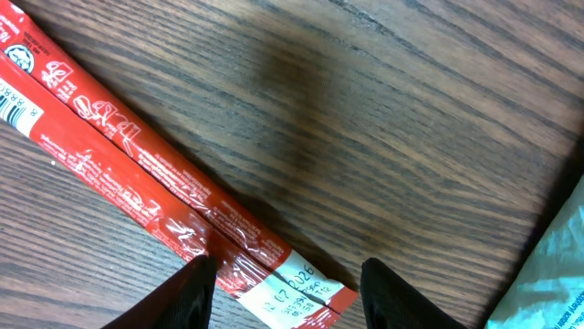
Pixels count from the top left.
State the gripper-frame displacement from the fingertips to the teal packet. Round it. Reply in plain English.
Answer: Relative to the jaws and in their own frame, the teal packet is 3 inches to the right, 0 inches down and 0 inches back.
